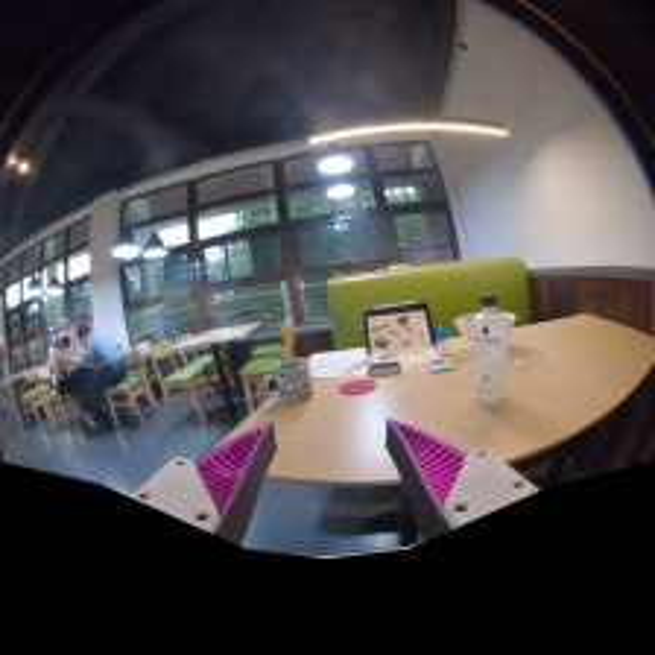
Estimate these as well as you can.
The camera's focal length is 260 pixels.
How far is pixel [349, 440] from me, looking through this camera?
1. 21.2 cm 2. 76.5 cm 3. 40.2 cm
3.
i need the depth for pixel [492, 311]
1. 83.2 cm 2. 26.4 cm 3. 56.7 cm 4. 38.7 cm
4.
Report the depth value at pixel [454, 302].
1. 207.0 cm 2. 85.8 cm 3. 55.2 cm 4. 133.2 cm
4.
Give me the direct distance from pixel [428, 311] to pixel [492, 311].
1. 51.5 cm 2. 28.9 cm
1.
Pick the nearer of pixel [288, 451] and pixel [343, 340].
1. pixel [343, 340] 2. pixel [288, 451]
2.
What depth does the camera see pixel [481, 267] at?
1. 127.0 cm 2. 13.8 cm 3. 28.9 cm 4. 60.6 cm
1.
